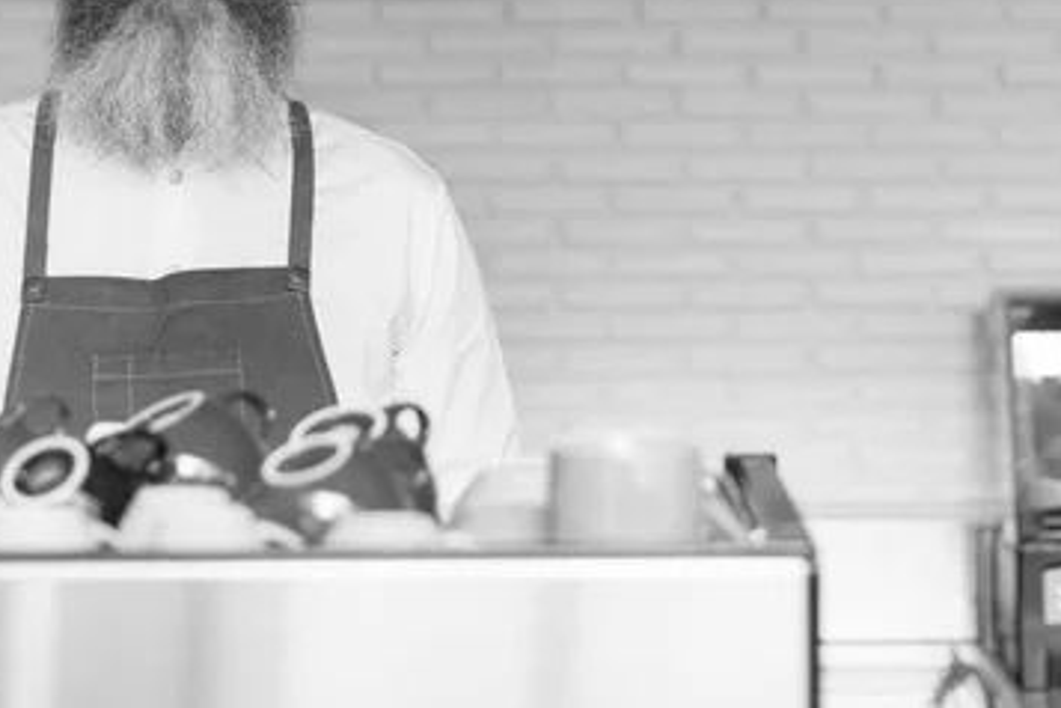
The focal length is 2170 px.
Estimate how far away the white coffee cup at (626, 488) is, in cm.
151.5
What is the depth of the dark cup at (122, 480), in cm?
160.2
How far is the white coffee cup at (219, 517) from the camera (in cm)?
147.8
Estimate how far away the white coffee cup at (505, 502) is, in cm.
166.8
